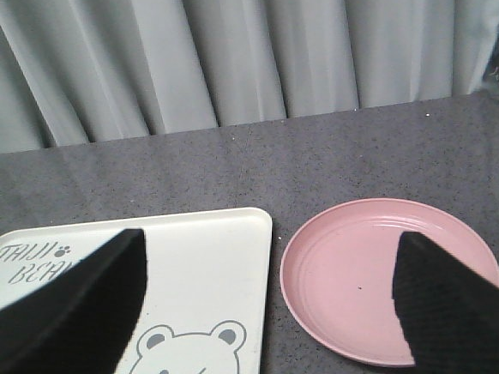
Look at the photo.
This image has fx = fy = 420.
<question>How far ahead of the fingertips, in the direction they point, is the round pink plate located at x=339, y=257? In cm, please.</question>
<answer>It's 28.0 cm.</answer>
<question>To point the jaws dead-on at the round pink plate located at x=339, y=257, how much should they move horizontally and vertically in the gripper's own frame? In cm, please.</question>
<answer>Shift 7.4 cm to the right and 19.3 cm down.</answer>
